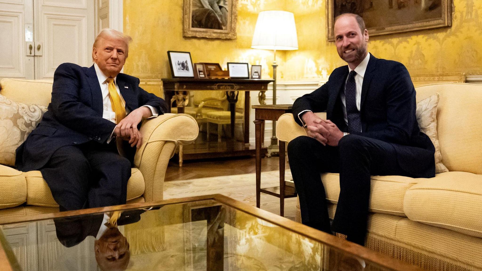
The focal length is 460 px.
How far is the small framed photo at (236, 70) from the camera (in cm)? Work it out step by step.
Edges: (227, 70), (249, 70)
True size ≈ 27.2 cm
Size in the image = 249 - 227 = 22 px
Distance = focal length × true size / size in the image = 460 × 27.2 / 22 = 568.7 cm
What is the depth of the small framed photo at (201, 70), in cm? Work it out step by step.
Edges: (198, 62), (201, 78)
True size ≈ 18.4 cm
Size in the image = √((201 - 198)² + (78 - 62)²) = 16 px
Distance = focal length × true size / size in the image = 460 × 18.4 / 16 = 529.0 cm
